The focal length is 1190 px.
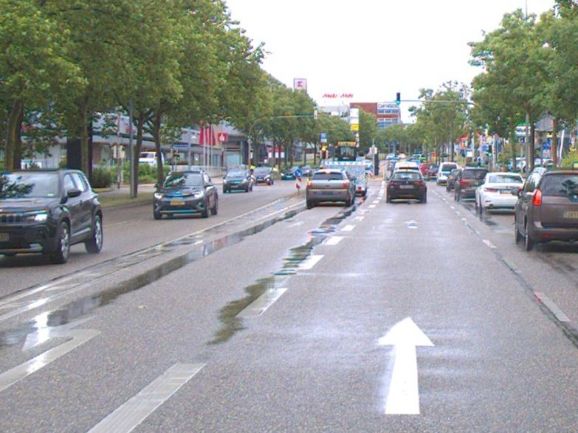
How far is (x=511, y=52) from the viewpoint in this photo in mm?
47095

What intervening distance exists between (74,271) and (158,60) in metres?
26.7

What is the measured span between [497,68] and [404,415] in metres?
43.0

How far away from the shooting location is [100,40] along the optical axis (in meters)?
42.4

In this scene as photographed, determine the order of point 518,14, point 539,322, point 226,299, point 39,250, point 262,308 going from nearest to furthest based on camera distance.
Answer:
point 539,322 < point 262,308 < point 226,299 < point 39,250 < point 518,14

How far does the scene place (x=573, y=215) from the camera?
22.5m

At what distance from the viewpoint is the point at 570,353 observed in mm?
10143

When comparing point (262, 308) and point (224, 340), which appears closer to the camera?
point (224, 340)

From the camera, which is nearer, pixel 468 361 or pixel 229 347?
pixel 468 361

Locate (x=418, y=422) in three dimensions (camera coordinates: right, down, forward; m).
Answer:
(0.81, 1.22, 7.41)

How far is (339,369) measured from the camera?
940 cm

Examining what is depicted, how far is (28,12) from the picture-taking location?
3966 centimetres

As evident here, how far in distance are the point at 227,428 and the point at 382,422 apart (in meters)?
0.94

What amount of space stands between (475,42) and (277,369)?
4702cm

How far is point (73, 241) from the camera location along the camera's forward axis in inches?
827

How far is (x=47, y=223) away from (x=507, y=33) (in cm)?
3150

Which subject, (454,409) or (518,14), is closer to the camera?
(454,409)

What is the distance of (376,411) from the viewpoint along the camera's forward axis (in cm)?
767

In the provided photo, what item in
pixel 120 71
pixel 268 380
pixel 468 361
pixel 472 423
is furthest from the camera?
pixel 120 71

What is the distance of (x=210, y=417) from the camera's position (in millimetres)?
7695

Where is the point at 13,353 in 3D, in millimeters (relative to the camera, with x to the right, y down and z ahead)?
(-2293, 1093, 10488)

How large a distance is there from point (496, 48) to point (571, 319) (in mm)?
37082

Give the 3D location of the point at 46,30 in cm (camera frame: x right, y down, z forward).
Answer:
(-756, -559, 3858)
